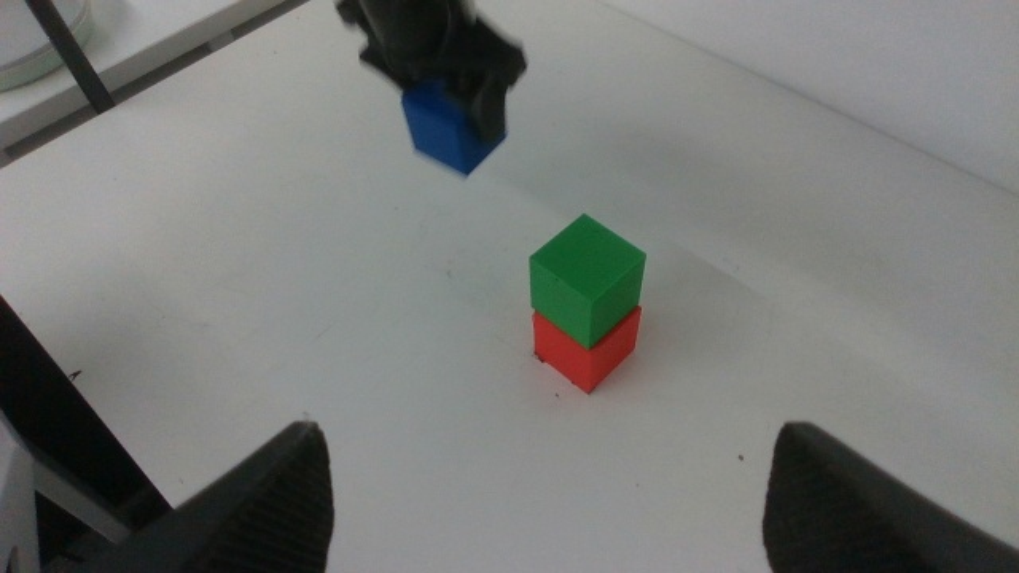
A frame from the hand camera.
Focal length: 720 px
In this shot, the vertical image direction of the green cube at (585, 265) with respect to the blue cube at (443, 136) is down.
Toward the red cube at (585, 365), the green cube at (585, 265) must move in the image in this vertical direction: down.
